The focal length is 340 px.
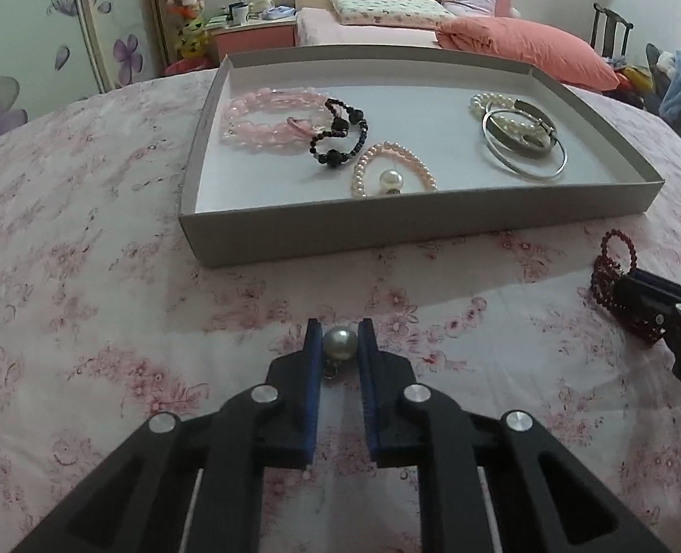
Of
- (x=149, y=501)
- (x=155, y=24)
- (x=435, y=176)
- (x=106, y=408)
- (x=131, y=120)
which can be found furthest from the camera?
(x=155, y=24)

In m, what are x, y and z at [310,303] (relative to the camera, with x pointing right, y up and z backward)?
(-0.013, -0.011, -0.139)

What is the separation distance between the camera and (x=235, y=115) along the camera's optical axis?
0.687ft

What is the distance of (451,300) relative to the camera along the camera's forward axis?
5.56 inches

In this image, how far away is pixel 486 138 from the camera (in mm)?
201

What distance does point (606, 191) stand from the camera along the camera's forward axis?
0.487 ft

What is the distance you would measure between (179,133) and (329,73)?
140 millimetres

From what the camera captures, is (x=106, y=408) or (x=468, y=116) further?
(x=468, y=116)

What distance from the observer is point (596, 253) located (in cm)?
15.9

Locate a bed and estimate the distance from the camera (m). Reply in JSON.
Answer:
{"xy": [369, 31], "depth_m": 1.254}

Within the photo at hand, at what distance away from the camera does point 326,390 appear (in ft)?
0.389

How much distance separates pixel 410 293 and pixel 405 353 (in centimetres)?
2.8

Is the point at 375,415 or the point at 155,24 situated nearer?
the point at 375,415

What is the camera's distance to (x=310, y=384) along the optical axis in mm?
84

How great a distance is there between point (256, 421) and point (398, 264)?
0.334 ft

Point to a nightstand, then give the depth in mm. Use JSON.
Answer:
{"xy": [254, 33], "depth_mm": 1390}

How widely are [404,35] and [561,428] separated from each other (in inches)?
64.86

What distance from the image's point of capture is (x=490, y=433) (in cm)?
6.7

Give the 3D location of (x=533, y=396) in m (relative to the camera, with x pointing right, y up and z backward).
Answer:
(0.079, -0.051, -0.115)
